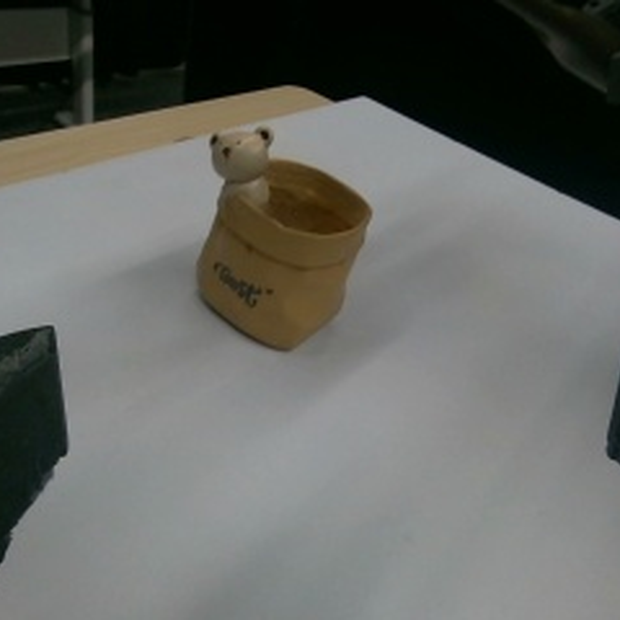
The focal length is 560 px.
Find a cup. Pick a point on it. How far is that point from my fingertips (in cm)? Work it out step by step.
Where the fingertips would meet: pixel (334, 347), depth: about 11.4 cm
Cup: pixel (285, 264), depth: about 27.2 cm
Ahead = object depth - fingertip depth = 27.2 - 11.4 = 15.8 cm
Right of the fingertips: about -1.0 cm
Down from the fingertips: about -3.0 cm
Total distance = sqrt(ahead^2 + right^2 + down^2) = sqrt(15.8^2 + (-1.0)^2 + (-3.0)^2) = 16.1 cm
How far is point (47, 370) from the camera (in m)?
0.082
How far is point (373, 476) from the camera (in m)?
0.262
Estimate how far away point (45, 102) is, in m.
1.955
